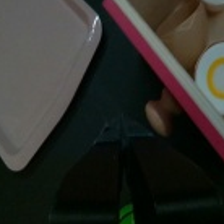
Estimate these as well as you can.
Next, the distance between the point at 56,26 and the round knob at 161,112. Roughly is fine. Approx. 141 mm
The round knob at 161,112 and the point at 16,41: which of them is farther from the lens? The point at 16,41
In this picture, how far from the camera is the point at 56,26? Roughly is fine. Approx. 256 mm
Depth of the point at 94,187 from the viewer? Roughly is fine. Approx. 82 mm
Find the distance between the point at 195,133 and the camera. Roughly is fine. Approx. 203 mm
